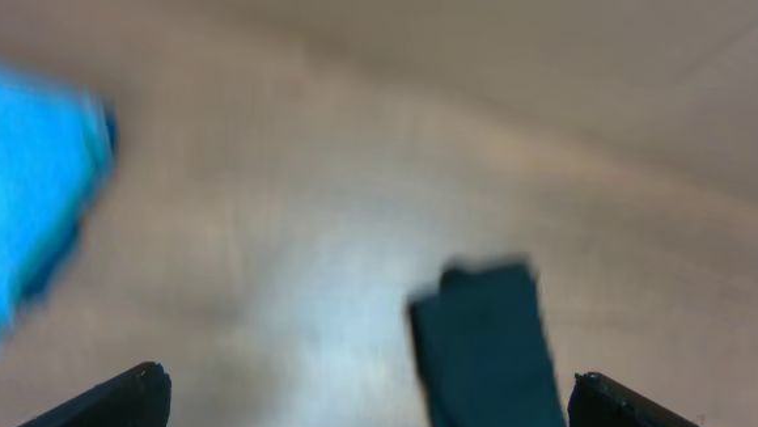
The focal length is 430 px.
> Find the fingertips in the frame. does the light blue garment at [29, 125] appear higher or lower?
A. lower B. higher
B.
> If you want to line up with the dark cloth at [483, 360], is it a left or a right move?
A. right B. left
A.
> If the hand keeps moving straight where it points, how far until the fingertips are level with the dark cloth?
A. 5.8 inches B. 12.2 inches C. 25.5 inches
B.
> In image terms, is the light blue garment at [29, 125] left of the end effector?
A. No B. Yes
B.
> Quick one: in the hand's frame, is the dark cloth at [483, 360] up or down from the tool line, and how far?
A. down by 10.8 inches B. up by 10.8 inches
A.
